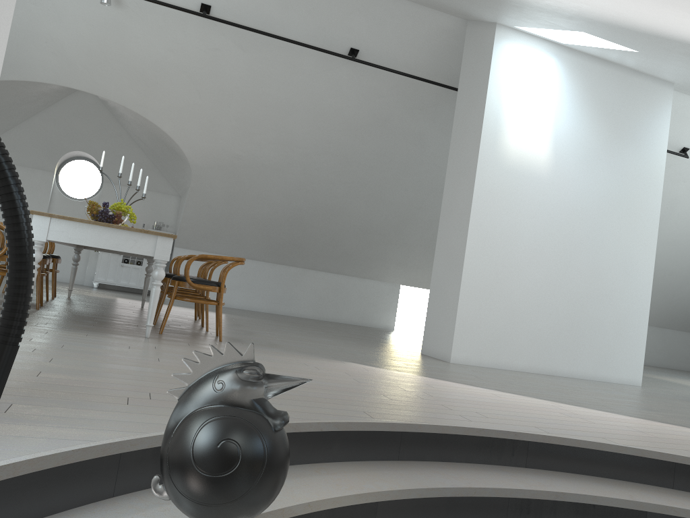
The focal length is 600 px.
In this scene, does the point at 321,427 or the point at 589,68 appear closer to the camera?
the point at 321,427

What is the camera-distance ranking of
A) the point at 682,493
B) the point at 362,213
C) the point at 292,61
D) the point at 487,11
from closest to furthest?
the point at 682,493
the point at 487,11
the point at 292,61
the point at 362,213

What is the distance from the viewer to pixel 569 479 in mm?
2934

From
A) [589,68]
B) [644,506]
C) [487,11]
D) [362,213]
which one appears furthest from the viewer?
[362,213]

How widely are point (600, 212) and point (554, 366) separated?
191cm

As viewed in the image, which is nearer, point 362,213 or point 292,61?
point 292,61

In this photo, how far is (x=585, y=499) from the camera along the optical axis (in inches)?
106

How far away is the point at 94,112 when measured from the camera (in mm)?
9747

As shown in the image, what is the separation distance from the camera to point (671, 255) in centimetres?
1175

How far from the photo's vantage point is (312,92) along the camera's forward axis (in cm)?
811

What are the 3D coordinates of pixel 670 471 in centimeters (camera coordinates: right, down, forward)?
(167, 118, 307)

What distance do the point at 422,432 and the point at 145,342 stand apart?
2250 mm

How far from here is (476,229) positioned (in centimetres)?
657

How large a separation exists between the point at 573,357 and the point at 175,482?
6.35 metres

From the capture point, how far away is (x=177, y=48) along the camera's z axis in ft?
24.5

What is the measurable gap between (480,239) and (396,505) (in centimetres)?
456

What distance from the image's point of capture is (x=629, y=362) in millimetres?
7217

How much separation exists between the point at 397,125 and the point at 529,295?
3.26 m

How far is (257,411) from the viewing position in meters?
1.51

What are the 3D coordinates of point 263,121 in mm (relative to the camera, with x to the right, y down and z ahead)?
(-1155, -1691, 8427)

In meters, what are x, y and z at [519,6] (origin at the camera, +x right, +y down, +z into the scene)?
(1.49, -2.00, 5.09)

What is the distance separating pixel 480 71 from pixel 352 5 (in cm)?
174

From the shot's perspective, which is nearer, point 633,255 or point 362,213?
point 633,255
